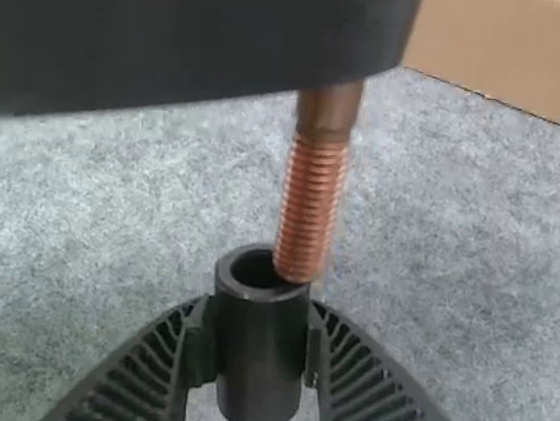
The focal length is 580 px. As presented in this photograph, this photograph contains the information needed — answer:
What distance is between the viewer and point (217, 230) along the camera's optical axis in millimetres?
260

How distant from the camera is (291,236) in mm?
109

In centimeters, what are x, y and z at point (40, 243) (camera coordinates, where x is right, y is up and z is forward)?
(-10.4, -1.4, 25.5)

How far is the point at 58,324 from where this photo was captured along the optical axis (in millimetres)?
237

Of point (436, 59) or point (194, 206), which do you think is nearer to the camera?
point (194, 206)

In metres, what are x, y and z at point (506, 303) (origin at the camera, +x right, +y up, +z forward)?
(0.096, -0.039, 0.242)

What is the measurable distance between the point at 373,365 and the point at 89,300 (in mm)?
167

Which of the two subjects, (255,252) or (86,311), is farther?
(86,311)

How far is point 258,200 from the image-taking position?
0.877ft

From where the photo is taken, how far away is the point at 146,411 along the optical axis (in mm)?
93

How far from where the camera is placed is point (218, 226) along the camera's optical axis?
0.26 metres

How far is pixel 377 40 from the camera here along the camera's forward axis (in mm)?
74

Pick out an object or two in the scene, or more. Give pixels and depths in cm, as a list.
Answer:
- black sleeve (256, 335): 11.6 cm

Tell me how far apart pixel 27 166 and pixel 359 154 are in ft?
0.52

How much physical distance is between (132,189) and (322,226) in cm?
18.0

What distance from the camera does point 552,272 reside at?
0.25m

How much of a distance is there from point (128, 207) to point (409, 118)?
14.4 centimetres

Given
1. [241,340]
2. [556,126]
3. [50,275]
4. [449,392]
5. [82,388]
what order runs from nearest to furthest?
[82,388]
[241,340]
[449,392]
[50,275]
[556,126]
